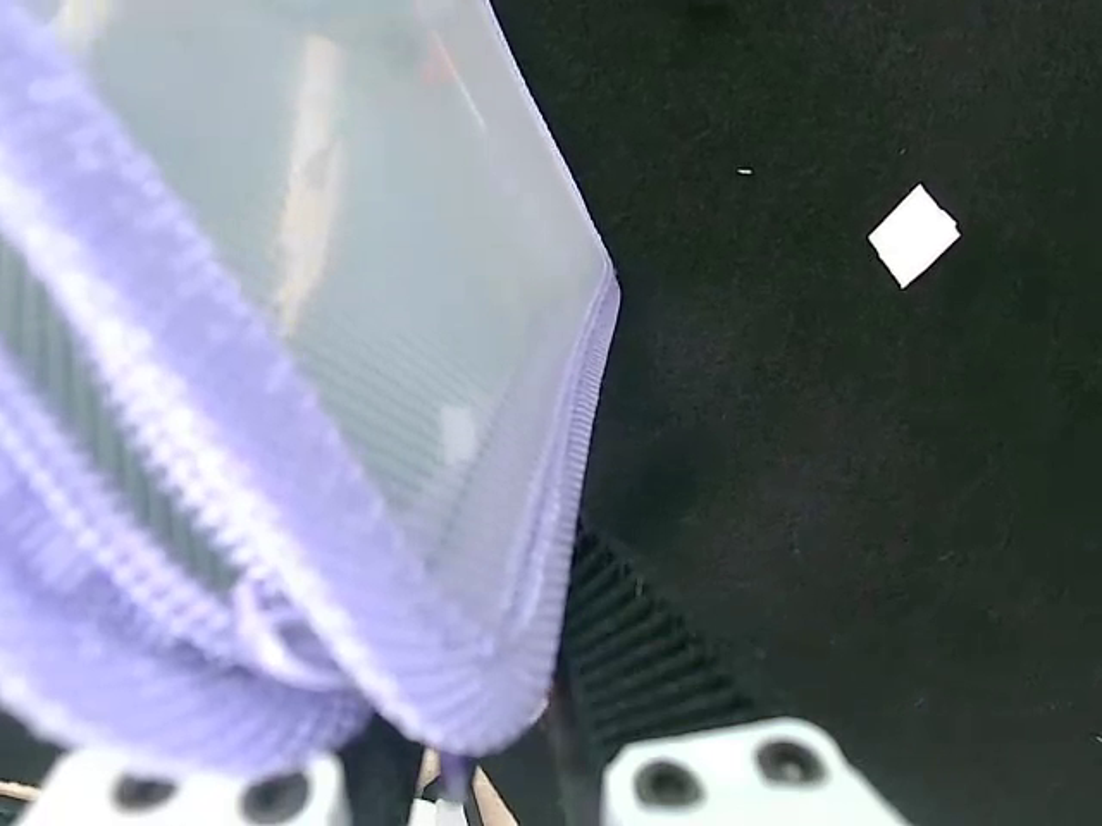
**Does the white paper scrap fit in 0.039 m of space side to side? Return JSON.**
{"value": true}

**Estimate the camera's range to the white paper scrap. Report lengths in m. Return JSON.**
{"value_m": 0.251}

